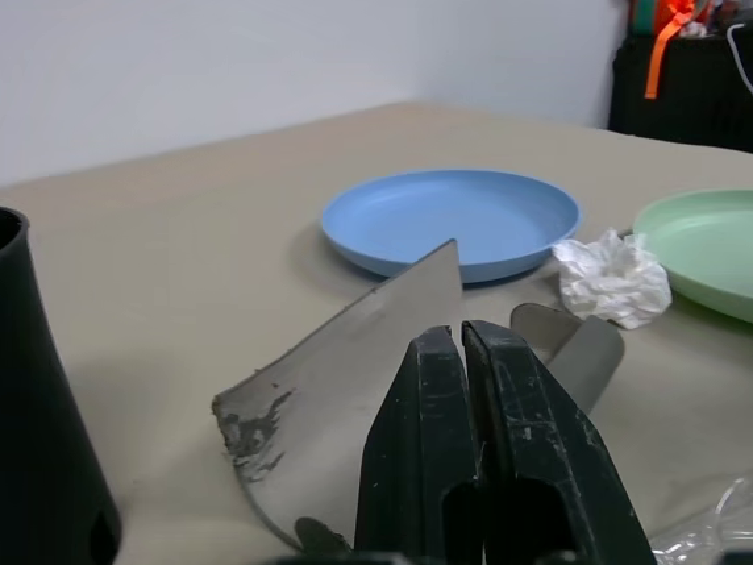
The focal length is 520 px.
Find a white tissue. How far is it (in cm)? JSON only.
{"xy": [612, 281], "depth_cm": 26.5}
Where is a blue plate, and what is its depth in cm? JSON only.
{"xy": [504, 219], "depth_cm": 39.7}
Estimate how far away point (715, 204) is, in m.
0.382
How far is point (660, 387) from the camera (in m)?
0.237
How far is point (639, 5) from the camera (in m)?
1.152
